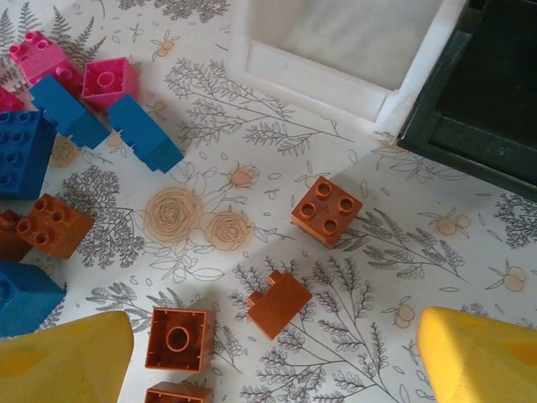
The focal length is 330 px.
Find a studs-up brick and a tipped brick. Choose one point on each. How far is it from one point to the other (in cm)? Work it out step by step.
Studs-up brick: at (327, 210), depth ~ 19.5 cm
Tipped brick: at (278, 304), depth ~ 17.1 cm
Gap across the image ~ 5.7 cm
Depth gap = 19.5 - 17.1 = 2.4 cm
Total distance = sqrt(gap across the image**2 + depth gap**2) = sqrt(5.7**2 + 2.4**2) = 6.2 cm
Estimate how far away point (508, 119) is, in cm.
22.0
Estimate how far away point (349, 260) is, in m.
0.205
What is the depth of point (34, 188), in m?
0.234
